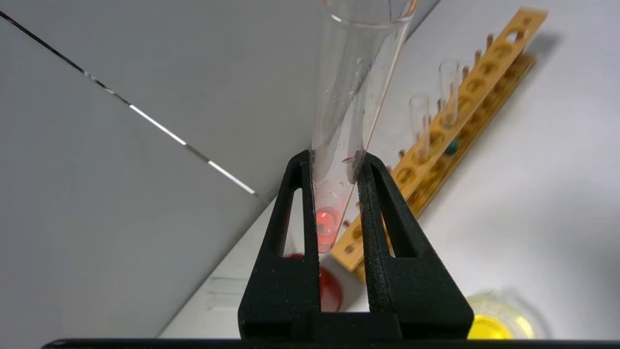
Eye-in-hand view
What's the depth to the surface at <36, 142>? approx. 0.301 meters
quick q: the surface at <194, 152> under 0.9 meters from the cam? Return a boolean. true
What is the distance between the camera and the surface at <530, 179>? approx. 0.401 meters
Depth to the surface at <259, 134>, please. approx. 0.481 meters
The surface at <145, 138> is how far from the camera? approx. 0.368 meters
